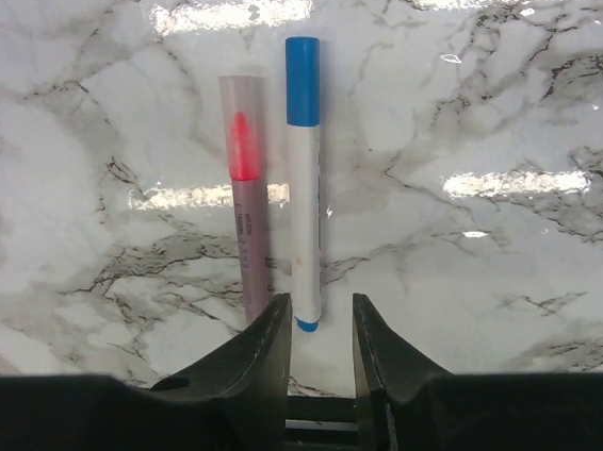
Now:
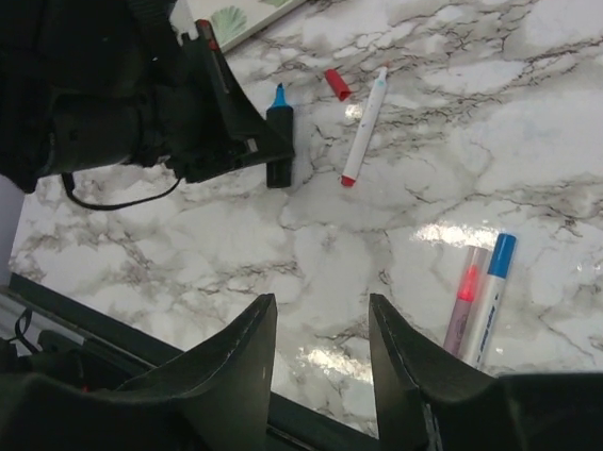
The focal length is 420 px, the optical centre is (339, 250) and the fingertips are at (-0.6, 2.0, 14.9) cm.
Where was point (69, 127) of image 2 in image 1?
out of view
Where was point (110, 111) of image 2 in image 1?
out of view
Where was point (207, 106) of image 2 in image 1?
out of view
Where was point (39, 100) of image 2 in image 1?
out of view
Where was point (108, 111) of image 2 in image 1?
out of view
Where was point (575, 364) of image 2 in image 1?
[449, 227]
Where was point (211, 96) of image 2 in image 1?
out of view
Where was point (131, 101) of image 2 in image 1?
out of view
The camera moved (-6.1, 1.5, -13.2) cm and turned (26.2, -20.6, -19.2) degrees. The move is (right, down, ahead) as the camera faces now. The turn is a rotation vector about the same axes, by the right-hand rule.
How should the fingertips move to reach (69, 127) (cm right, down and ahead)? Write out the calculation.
Same point in image 1: out of view, so can't triangulate
Depth ≈ 20.7 cm
Right of the camera ≈ -13.5 cm
Down from the camera ≈ -6.2 cm
Offset = (right, down, depth) - fingertips = (-13.5, -6.2, 20.7) - (-0.6, 2.0, 14.9) = (-12.9, -8.2, 5.8) cm
If I closed now, would that point be between the fingertips? no
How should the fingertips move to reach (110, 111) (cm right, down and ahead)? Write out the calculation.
Same point in image 1: out of view, so can't triangulate
Depth ≈ 22.3 cm
Right of the camera ≈ -12.3 cm
Down from the camera ≈ -7.5 cm
Offset = (right, down, depth) - fingertips = (-12.3, -7.5, 22.3) - (-0.6, 2.0, 14.9) = (-11.7, -9.5, 7.4) cm
If I closed now, would that point be between the fingertips? no
